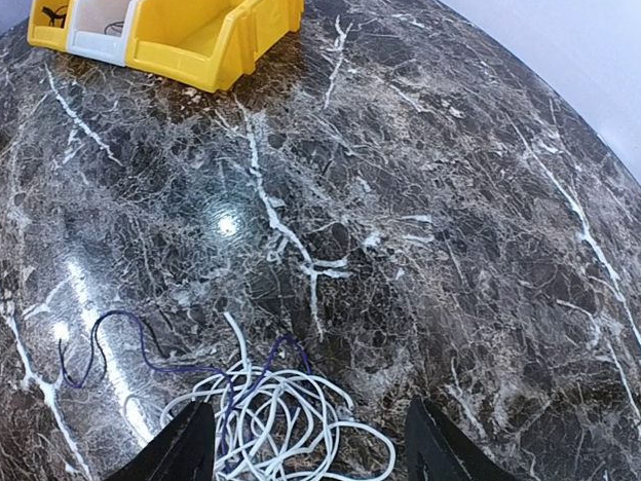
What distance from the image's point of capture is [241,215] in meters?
0.252

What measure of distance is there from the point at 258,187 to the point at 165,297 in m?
0.106

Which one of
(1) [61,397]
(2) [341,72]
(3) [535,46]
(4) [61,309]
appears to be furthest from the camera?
(3) [535,46]

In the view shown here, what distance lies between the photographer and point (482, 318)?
22.8 cm

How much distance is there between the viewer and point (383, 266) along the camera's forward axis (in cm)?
24.0

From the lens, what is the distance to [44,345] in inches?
7.90

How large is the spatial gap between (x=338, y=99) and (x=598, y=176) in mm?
286

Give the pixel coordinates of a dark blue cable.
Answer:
(126,313)

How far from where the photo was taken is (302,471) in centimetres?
18.3

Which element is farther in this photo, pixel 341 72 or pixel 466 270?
pixel 341 72

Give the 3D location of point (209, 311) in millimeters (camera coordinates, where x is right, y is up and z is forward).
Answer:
(-74, -47, 222)

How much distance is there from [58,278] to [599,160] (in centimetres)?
53.5

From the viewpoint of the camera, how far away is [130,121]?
28.8cm

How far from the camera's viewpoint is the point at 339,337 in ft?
0.720

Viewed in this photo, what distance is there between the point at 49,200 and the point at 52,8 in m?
0.322

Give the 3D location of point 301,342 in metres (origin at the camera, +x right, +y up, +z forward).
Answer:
(-0.012, -0.065, 0.217)

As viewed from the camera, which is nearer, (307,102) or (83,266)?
(83,266)

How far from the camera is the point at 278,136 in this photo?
28.3cm
